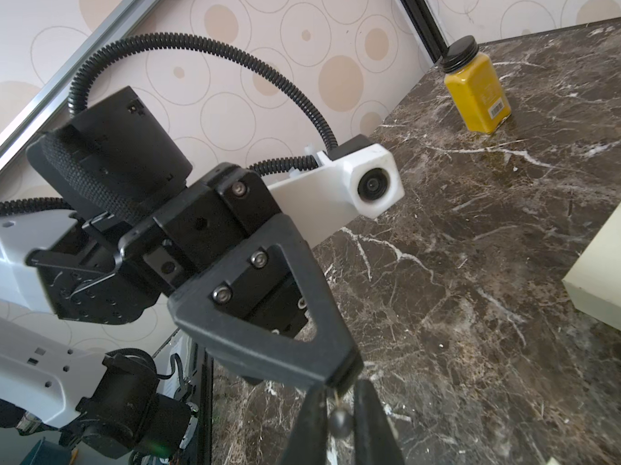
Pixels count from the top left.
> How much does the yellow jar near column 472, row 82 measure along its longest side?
111 mm
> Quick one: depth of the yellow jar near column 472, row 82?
352 mm
